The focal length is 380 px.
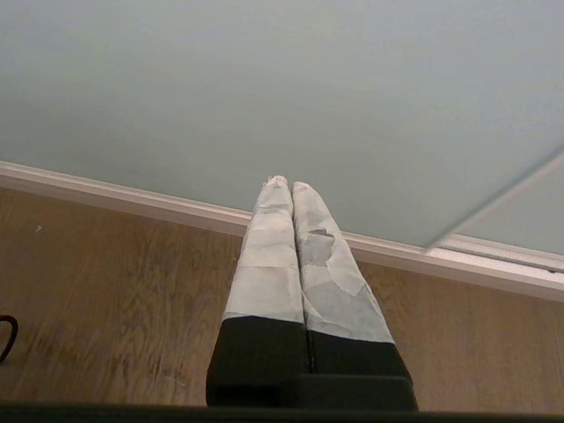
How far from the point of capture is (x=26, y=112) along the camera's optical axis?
0.48m

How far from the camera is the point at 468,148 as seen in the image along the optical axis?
43.2 centimetres

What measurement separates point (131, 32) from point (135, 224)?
0.42 metres

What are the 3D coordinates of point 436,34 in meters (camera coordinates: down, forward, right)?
(-0.142, 0.314, 0.124)

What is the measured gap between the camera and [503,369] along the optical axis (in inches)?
27.19

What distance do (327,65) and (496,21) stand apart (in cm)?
13.4

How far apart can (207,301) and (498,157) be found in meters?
0.48

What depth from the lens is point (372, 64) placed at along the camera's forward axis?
0.35 m

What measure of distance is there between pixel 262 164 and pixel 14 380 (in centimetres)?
51.3

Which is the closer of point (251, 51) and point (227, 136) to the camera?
point (251, 51)

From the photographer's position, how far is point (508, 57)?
32.8 cm

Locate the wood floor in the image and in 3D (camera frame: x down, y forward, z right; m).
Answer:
(110, 294), at (0.143, 0.635, -0.297)

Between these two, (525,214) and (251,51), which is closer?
(251,51)

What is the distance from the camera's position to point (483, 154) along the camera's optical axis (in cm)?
43.7

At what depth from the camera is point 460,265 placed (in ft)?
2.25

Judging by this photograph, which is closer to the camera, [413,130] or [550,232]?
[413,130]

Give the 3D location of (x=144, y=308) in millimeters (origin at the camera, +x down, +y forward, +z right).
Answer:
(167, 635, -238)

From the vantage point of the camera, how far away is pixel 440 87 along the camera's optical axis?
36.1cm
